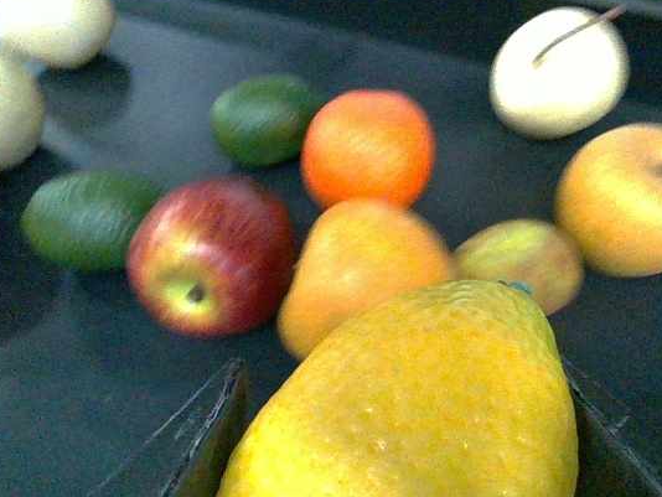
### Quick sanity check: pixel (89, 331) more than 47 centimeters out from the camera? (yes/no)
No.

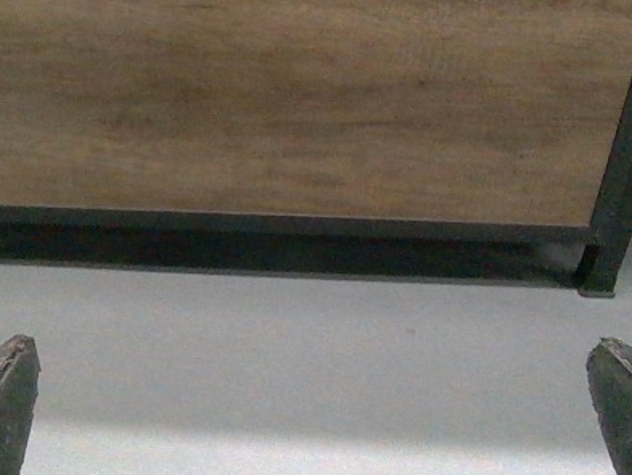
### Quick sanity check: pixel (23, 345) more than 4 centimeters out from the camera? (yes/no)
Yes.

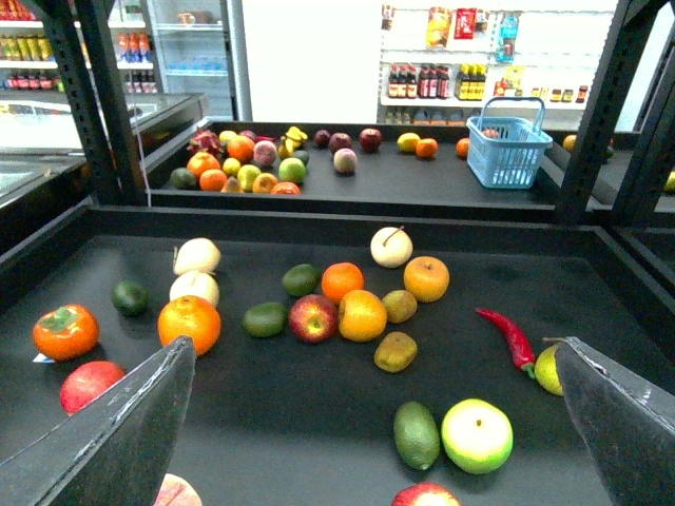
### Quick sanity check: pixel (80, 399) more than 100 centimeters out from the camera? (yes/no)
No.

